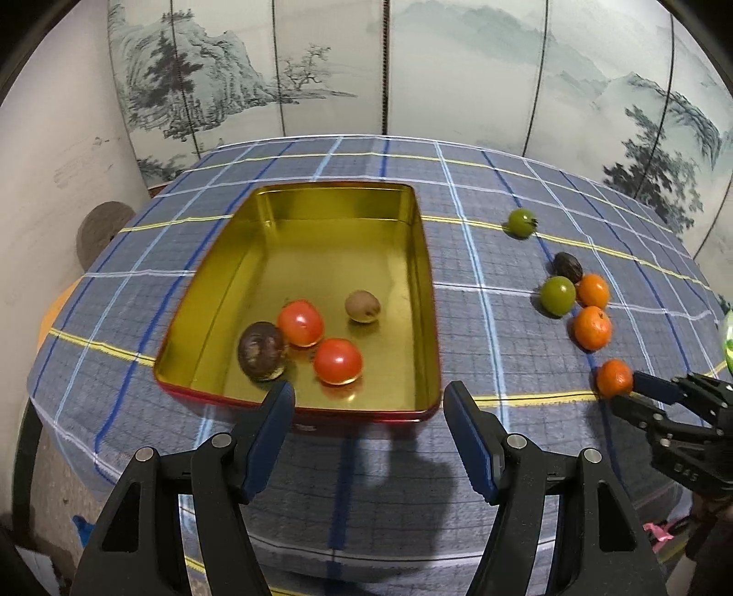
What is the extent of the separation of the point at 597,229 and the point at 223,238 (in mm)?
530

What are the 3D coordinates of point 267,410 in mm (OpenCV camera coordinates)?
(-34, 34, 87)

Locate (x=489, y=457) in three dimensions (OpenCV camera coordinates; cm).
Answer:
(3.5, 4.2, 6.7)

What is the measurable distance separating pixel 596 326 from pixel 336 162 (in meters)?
0.447

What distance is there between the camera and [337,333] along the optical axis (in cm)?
21.6

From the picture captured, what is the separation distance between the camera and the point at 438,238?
29.5cm

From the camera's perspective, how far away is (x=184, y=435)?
0.519 ft

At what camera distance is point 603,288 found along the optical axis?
212mm

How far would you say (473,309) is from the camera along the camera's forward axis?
0.762 ft

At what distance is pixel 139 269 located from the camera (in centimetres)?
27.4

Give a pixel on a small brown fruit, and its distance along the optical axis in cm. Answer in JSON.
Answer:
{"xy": [362, 306], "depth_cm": 21.3}

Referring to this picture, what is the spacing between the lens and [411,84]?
666 millimetres

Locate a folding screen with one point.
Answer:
(412, 69)

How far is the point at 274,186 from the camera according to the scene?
27.6 cm

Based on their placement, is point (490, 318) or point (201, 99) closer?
point (490, 318)

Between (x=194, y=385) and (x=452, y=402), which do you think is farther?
(x=194, y=385)

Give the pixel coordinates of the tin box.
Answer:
(419,257)

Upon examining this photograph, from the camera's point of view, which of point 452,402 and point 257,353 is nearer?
point 452,402

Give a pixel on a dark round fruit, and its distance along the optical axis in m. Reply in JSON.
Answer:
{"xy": [261, 351], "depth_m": 0.176}

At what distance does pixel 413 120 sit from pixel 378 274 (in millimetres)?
794

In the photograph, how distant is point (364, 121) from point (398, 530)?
104.3 cm
